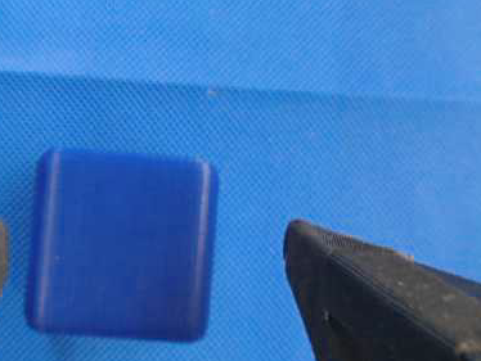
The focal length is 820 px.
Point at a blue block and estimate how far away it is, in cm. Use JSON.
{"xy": [121, 242], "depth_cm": 18.2}
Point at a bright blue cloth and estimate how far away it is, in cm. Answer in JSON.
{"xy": [147, 9], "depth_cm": 22.7}
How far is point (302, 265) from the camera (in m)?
0.15
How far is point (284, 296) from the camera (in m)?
0.23
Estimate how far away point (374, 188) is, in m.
0.23
